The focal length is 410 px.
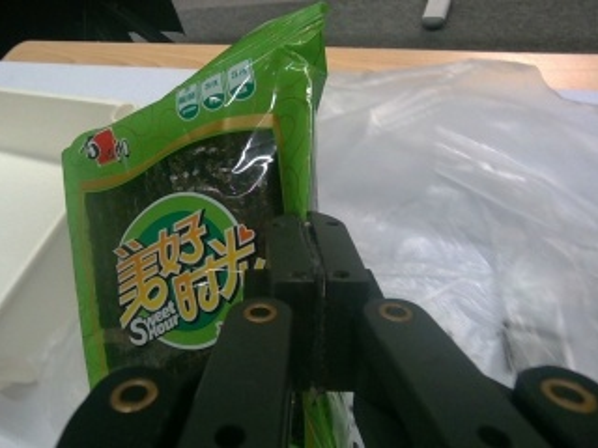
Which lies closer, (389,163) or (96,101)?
(389,163)

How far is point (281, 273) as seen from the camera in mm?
79

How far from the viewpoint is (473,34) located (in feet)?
4.101

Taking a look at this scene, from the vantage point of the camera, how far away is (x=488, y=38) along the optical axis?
122.9 centimetres

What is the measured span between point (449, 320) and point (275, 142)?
15.6cm

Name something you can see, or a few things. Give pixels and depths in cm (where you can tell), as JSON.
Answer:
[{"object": "green snack packet", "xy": [191, 232], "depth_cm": 12.3}, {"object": "clear plastic bag", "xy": [507, 196]}]

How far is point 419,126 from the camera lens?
202 mm

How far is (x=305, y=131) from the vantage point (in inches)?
4.41

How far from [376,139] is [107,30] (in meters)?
1.483

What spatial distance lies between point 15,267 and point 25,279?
13.1 centimetres

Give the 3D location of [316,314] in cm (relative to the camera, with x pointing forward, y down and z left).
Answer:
(7.8, 1.7, -0.3)

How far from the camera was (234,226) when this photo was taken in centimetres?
11.7

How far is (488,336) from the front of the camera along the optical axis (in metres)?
0.215

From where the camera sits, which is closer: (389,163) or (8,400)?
(389,163)

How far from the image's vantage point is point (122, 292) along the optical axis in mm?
134

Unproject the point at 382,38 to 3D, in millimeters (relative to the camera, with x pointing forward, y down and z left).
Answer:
(1330, -601, -266)

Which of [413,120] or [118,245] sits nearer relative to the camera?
[118,245]

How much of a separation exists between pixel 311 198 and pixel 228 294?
0.117 ft
